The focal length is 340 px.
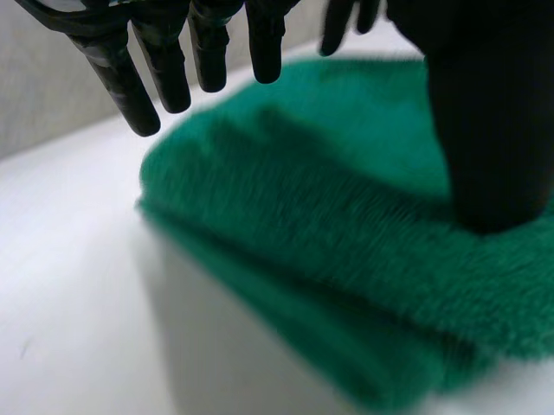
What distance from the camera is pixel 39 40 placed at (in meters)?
0.512

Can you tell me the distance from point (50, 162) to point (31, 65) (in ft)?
0.652

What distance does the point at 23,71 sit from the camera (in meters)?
0.516

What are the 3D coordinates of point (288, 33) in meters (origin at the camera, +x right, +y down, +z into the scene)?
(0.023, -0.373, 0.710)

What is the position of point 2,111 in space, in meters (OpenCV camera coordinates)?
(-0.425, -0.152, 0.520)

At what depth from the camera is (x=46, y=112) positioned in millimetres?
548

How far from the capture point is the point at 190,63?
63.1 centimetres

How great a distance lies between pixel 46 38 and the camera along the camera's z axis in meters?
0.516

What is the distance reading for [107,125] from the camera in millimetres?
546

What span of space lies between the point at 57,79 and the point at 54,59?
0.029 meters

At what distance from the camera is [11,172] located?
444 mm

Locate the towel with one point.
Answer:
[329, 199]

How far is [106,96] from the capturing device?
0.584 metres
